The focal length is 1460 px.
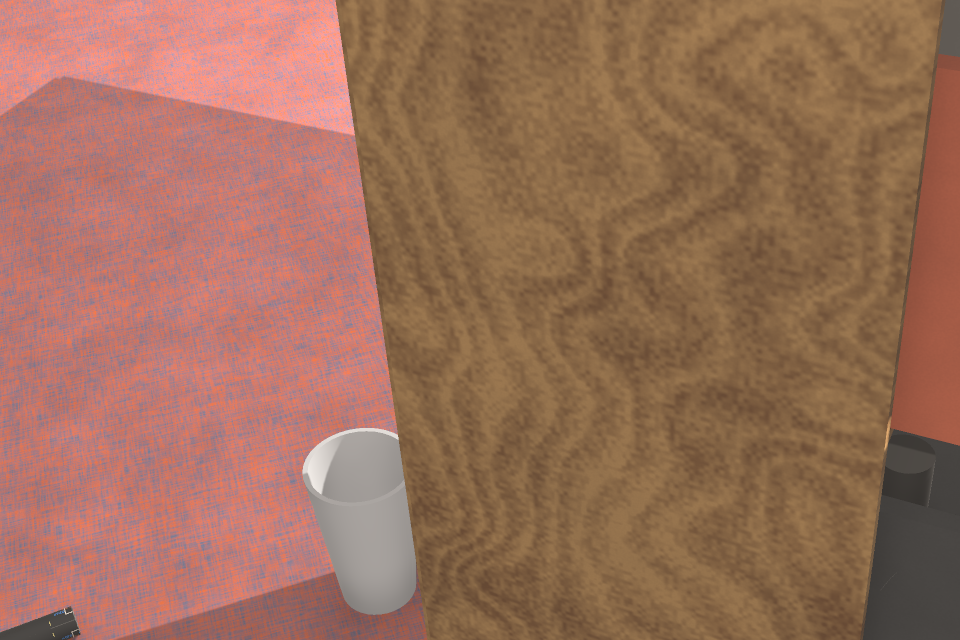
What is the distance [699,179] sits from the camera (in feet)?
1.459

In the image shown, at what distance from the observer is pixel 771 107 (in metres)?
0.419

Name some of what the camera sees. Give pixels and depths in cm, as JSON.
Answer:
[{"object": "cup", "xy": [365, 527], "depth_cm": 82.8}]

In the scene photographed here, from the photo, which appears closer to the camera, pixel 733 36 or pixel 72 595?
pixel 733 36

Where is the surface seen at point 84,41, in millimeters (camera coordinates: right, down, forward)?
(-417, -294, 1543)

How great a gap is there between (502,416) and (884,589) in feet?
0.495

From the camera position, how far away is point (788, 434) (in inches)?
19.20

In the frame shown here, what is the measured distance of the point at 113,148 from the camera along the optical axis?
4.456ft

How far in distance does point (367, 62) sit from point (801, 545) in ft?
0.737

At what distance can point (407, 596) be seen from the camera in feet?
2.910

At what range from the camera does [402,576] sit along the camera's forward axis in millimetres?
870

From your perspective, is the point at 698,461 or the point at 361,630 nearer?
the point at 698,461

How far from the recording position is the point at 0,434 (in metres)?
1.044

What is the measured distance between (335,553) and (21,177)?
25.05 inches

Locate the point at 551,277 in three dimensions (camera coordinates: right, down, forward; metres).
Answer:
(0.024, -0.014, 0.496)

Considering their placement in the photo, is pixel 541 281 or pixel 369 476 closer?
pixel 541 281

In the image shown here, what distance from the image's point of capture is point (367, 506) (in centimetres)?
81.6

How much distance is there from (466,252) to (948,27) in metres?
0.212
